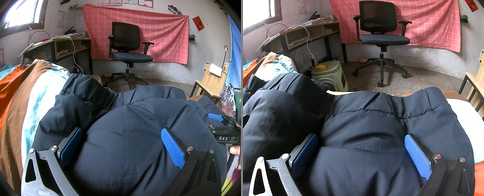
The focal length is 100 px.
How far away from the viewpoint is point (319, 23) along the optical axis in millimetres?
910

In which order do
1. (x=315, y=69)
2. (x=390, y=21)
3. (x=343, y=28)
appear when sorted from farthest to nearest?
(x=343, y=28) → (x=390, y=21) → (x=315, y=69)

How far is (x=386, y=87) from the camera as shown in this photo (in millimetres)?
1065

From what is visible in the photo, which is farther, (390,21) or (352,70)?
(352,70)

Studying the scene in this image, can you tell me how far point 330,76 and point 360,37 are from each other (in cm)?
67.2

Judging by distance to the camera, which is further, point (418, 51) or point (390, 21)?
point (418, 51)

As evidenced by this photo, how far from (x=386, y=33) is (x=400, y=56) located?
43.1 cm

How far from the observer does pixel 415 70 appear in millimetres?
1362

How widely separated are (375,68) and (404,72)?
41.9cm

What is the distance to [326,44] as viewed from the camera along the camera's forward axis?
147.0 centimetres

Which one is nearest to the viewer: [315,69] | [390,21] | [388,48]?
[315,69]

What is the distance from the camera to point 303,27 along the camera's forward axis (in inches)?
23.02

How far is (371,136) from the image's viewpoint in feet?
0.34

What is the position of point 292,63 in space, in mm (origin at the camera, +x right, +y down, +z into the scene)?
(-386, -196, 456)

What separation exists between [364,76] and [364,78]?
3.9 centimetres

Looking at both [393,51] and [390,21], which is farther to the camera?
[393,51]

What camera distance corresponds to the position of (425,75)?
1248 mm

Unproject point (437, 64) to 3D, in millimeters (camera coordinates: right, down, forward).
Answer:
(1157, -554, 1266)

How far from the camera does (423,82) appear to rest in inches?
44.56

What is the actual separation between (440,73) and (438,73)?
0.05 meters

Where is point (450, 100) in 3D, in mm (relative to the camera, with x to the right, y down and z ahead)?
(215, 2, 188)

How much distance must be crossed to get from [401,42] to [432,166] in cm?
99.9

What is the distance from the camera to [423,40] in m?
1.11
